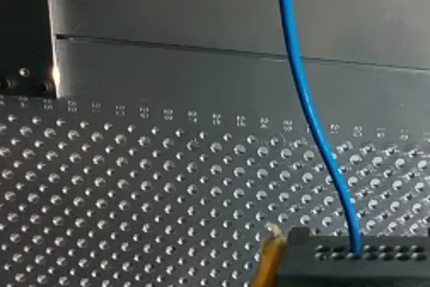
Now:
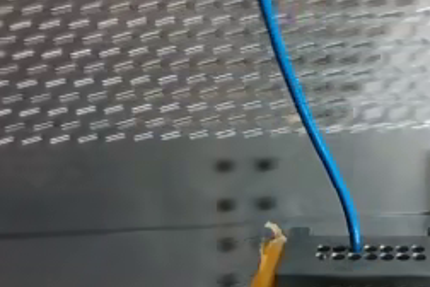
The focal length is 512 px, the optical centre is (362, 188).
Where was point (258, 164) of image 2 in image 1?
out of view
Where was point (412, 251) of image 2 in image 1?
on the gripper
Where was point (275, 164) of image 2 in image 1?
out of view
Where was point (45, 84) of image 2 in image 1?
out of view
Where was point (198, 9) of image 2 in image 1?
out of view
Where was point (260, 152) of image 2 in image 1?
out of view
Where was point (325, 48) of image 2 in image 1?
out of view
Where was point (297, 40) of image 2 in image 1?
out of view
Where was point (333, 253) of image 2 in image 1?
on the gripper
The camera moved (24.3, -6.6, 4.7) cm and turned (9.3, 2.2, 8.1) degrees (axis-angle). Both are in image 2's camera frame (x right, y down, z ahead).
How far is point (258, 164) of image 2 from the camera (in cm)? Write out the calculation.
Match in image 1: out of view, so can't triangulate
Depth by eye ≈ 39.0 cm
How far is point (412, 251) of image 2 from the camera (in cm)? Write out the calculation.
Match in image 1: it moves with the camera, so can't triangulate
Depth by eye ≈ 11.4 cm
